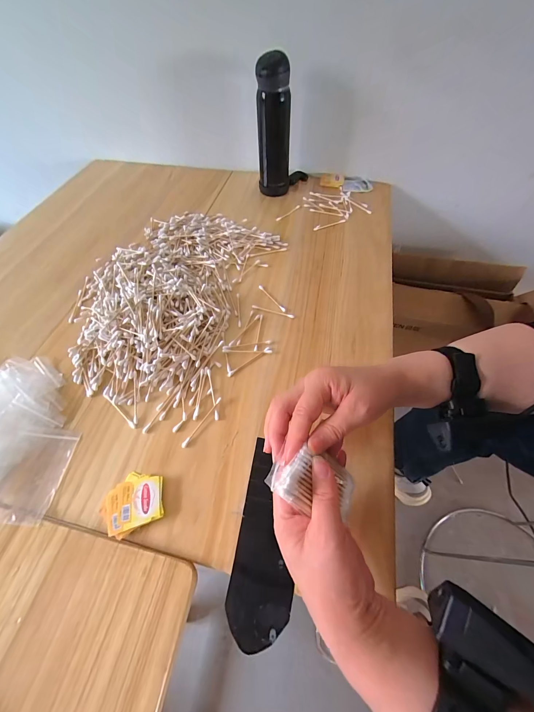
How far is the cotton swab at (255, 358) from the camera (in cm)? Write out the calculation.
Edge pixels: (226, 361), (272, 353)
True span ≈ 6.7 cm
Span in pixels = √((272 - 226)² + (361 - 353)²) = 47 px
Focal length ≈ 280 px
Depth = focal length · true span / span in pixels = 280 · 6.7 / 47 = 39.9 cm
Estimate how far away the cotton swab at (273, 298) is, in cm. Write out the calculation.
Edge pixels: (258, 285), (285, 311)
True span ≈ 6.1 cm
Span in pixels = √((285 - 258)² + (311 - 285)²) = 37 px
Depth = focal length · true span / span in pixels = 280 · 6.1 / 37 = 46.2 cm
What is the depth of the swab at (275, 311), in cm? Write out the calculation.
Edge pixels: (251, 306), (294, 316)
True span ≈ 7.0 cm
Span in pixels = √((294 - 251)² + (316 - 306)²) = 44 px
Depth = focal length · true span / span in pixels = 280 · 7.0 / 44 = 44.5 cm
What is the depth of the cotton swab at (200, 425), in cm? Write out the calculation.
Edge pixels: (221, 398), (182, 448)
True span ≈ 7.9 cm
Span in pixels = √((221 - 182)² + (448 - 398)²) = 63 px
Depth = focal length · true span / span in pixels = 280 · 7.9 / 63 = 35.1 cm
